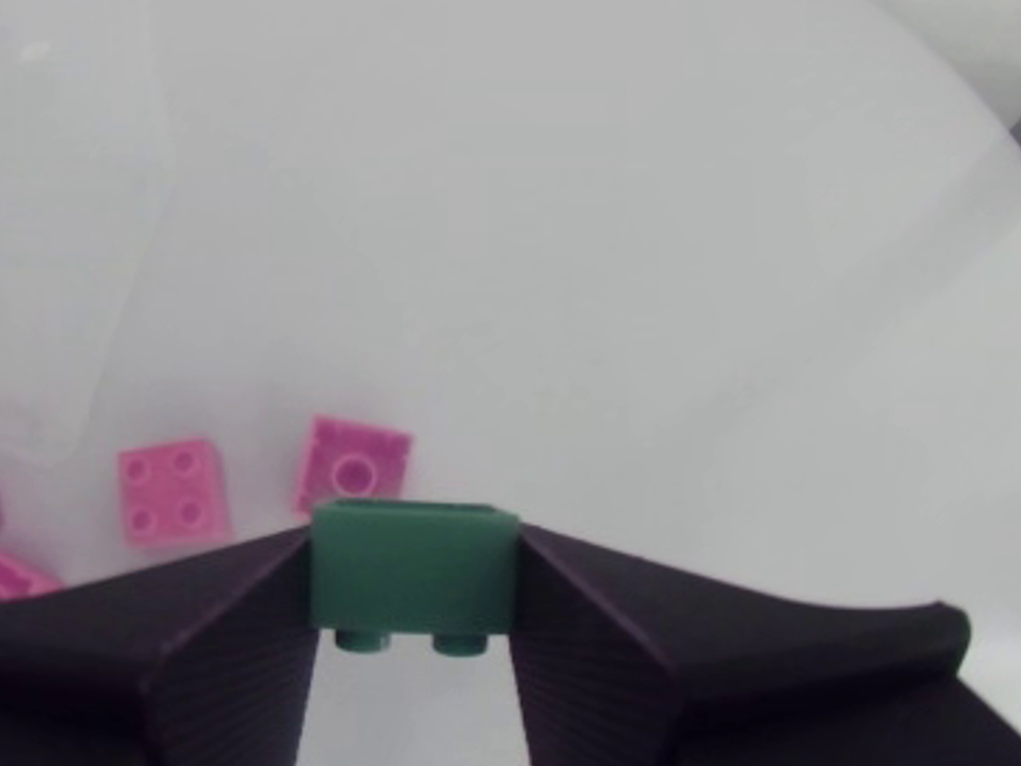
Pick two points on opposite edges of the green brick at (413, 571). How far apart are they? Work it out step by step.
True size ≈ 1.9 cm
Edge pixels: (412, 632), (416, 503)
Apparent size = sqrt((416 - 412)^2 + (632 - 503)^2) = 129 px
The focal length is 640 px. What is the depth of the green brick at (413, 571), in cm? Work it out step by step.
Depth = focal length * true size / apparent size = 640 * 1.9 / 129 = 9.4 cm
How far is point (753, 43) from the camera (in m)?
0.321
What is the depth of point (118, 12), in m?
0.290
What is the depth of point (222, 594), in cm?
6.1
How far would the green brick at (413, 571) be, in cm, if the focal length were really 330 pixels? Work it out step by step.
Depth = focal length * true size / apparent size = 330 * 1.9 / 129 = 4.9 cm
